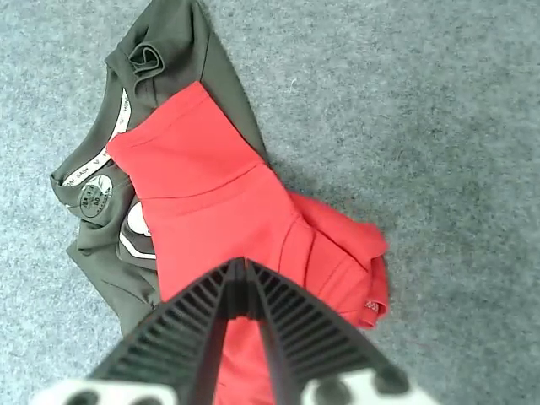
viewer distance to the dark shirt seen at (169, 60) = 30.2 cm
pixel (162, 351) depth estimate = 8.7 cm
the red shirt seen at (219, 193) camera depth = 27.1 cm
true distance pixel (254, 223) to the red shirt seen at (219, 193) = 3.8 cm
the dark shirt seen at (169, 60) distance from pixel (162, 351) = 26.6 cm
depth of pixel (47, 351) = 31.6 cm
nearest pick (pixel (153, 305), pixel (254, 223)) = pixel (254, 223)
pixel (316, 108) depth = 30.9 cm
